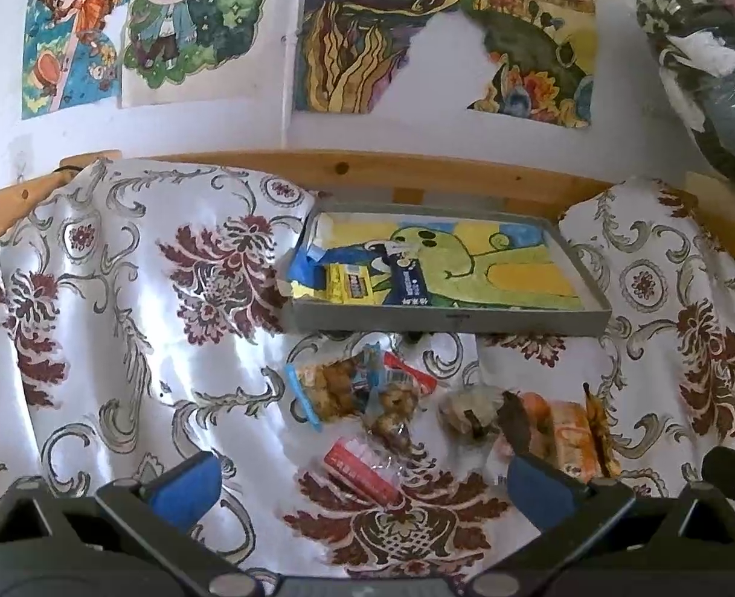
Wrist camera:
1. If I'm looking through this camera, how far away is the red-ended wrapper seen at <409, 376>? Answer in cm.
39.8 cm.
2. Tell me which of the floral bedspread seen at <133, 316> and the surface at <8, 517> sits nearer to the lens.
The surface at <8, 517>.
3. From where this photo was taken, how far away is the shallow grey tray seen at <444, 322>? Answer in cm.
45.5 cm.
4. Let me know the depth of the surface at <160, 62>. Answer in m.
0.642 m.
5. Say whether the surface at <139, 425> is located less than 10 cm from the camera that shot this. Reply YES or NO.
NO.
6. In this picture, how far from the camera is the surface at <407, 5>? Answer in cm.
63.8 cm.
